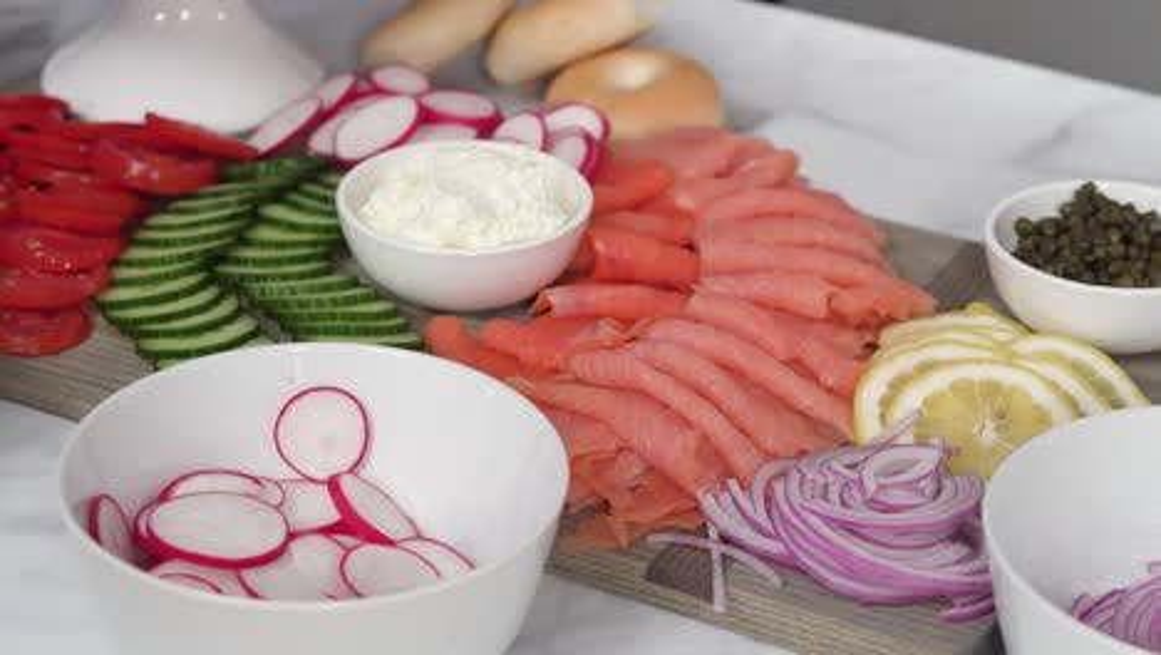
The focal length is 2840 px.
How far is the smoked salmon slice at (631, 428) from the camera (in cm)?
109.8
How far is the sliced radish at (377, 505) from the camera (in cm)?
100.8
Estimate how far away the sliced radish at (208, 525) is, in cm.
96.7
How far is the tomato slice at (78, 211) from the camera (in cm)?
123.2
